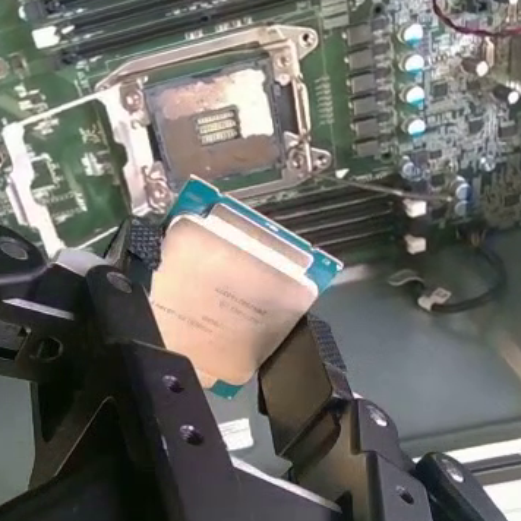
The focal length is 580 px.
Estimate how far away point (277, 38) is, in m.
0.25
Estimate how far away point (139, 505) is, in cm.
7.3
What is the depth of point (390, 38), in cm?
25.6
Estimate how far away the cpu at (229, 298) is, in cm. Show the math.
Real size ~ 3.8 cm
Endpoints: (159, 255), (287, 333)
Size in the image = sqrt((287 - 159)**2 + (333 - 255)**2) = 150 px
Depth = focal length * real size / size in the image = 580 * 3.8 / 150 = 14.7 cm
